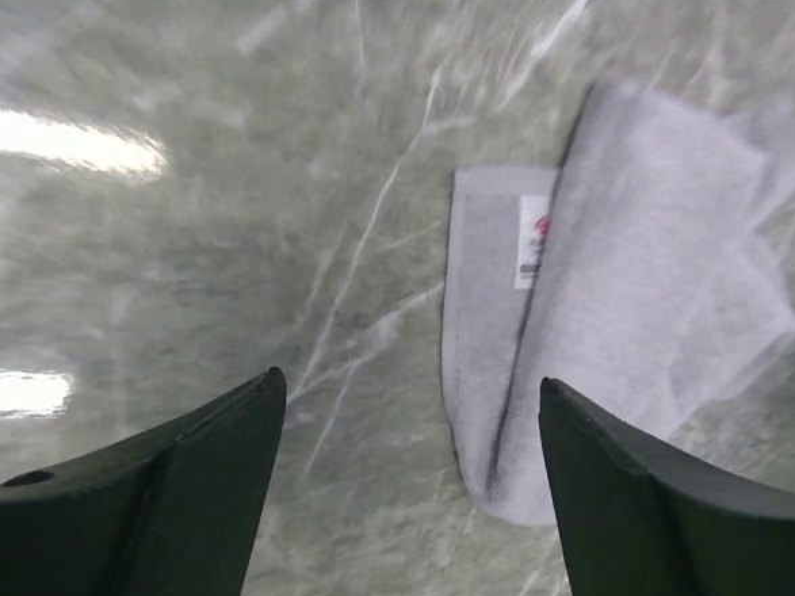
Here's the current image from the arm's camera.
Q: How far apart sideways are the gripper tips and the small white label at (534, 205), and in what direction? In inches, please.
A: My estimate is 2 inches right.
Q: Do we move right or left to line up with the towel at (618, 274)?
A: The towel at (618, 274)? right.
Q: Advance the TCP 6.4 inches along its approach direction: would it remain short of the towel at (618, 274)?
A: No
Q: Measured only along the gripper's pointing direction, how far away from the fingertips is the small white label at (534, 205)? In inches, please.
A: Approximately 6 inches.
